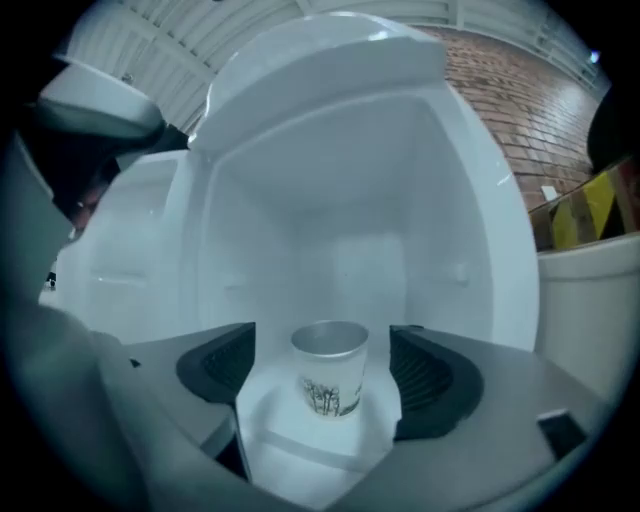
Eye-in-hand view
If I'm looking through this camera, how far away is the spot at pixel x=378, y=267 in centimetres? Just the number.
24.0

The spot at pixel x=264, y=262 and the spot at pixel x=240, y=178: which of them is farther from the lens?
spot at pixel x=264, y=262

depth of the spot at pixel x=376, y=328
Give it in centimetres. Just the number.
23.0

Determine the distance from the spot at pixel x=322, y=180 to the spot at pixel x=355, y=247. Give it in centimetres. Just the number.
12.1

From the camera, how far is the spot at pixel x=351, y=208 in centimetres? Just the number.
25.9

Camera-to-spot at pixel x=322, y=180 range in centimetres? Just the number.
21.0

